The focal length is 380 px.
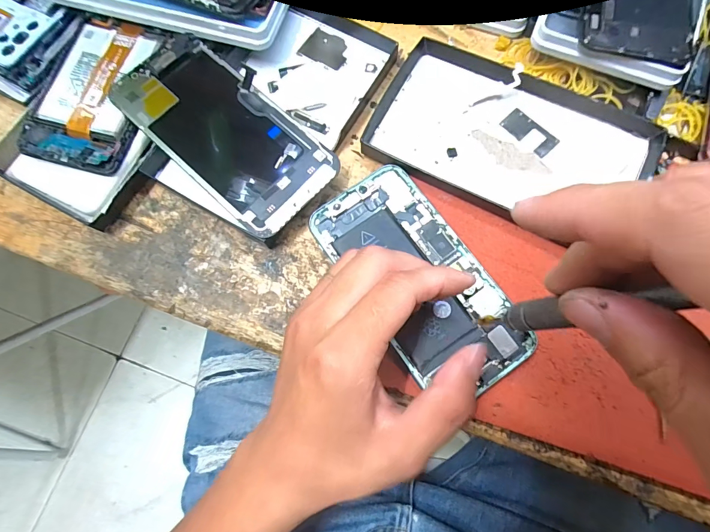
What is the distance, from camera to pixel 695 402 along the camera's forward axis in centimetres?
9.4

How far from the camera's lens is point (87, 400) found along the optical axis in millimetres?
903

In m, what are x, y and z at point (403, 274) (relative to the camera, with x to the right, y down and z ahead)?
(0.023, 0.004, 0.181)

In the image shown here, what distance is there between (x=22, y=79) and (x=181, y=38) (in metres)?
0.118

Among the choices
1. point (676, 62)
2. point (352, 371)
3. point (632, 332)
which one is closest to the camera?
point (632, 332)

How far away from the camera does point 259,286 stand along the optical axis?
0.250m

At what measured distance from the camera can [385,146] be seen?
0.265m

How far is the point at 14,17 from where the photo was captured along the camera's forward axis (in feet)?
0.881

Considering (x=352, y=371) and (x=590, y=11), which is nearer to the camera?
(x=352, y=371)

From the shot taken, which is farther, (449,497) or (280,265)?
(449,497)

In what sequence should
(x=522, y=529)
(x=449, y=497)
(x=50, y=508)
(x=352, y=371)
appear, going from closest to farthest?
1. (x=352, y=371)
2. (x=522, y=529)
3. (x=449, y=497)
4. (x=50, y=508)

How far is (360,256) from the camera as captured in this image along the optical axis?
0.193 meters

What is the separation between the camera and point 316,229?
0.251 m

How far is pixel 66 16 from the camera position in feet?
0.888

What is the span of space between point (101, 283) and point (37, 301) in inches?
36.29

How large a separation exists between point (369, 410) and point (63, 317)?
81.5 cm

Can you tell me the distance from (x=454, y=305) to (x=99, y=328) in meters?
0.967

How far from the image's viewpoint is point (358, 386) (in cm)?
16.5

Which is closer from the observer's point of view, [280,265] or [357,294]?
[357,294]

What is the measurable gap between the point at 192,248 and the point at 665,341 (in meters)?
0.249

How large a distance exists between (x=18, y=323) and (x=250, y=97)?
983 millimetres

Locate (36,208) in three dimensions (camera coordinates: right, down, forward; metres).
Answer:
(-0.215, -0.039, 0.259)

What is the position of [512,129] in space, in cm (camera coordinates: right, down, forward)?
(10.9, -9.5, 26.5)
